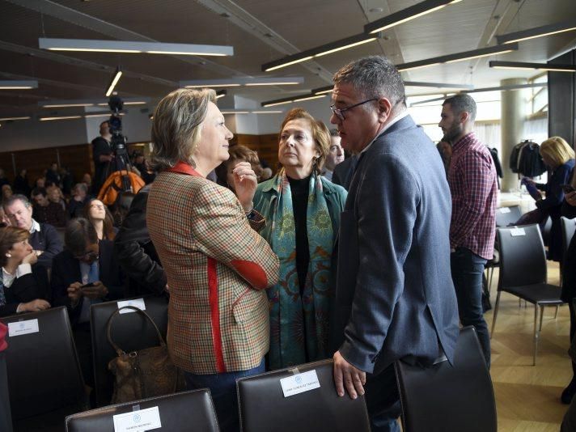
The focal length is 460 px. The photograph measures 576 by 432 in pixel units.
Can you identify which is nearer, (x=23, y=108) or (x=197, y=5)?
(x=197, y=5)

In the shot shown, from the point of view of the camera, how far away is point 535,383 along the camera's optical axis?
2.90 meters

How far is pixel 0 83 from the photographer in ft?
22.9

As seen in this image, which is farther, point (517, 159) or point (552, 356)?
point (517, 159)

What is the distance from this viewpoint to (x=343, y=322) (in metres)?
1.41

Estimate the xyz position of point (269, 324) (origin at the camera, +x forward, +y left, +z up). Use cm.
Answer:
(164, 6, -38)

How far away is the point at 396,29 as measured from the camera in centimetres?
768

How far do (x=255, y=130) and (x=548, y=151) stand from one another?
1369 cm

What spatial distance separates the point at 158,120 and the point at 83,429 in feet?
2.88

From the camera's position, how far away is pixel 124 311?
2064mm

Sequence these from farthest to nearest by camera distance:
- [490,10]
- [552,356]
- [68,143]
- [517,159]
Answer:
[68,143], [517,159], [490,10], [552,356]

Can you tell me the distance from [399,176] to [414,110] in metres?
16.9

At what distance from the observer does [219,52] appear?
5575 mm

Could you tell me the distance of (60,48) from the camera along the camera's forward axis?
15.6 ft

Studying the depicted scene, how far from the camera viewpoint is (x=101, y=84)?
11063mm

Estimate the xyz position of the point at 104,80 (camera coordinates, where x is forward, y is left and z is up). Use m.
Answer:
(10.55, 4.18, 3.09)

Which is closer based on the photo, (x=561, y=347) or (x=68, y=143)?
(x=561, y=347)

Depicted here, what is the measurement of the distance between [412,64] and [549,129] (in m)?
5.07

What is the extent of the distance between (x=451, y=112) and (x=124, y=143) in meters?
3.76

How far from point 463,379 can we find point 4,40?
773 cm

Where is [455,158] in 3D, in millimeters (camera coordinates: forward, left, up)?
(2802, -1004, 348)

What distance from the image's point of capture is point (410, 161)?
126cm

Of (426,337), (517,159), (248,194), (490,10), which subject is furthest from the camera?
(517,159)
